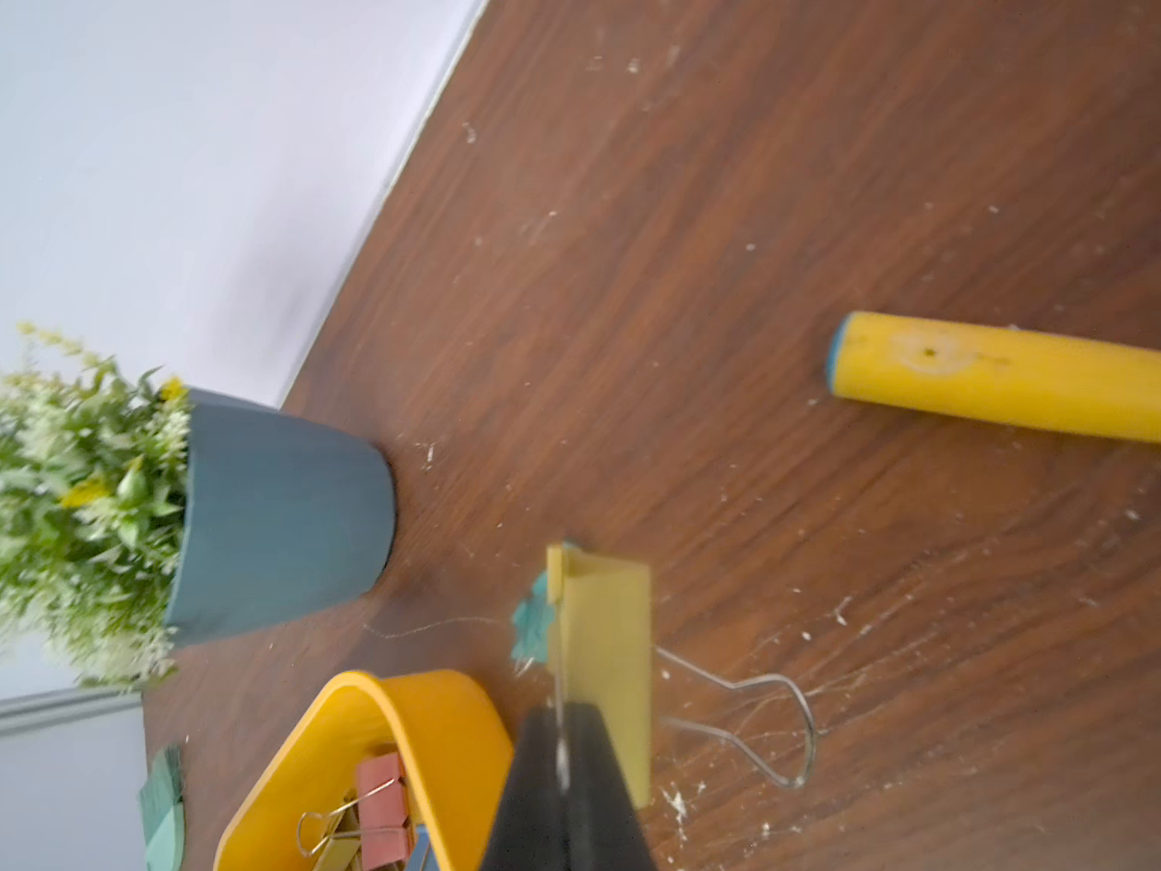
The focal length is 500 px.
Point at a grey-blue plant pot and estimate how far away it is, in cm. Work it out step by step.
Pixel: (290, 508)
Endpoints: (185, 517), (391, 540)
Size in pixels = sqrt((391 - 185)^2 + (540 - 517)^2) = 207 px
Physical size: about 11.9 cm
Depth = focal length * physical size / size in pixels = 500 * 11.9 / 207 = 28.7 cm
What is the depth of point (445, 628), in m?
0.29
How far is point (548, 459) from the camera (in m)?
0.26
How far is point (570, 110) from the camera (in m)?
0.28
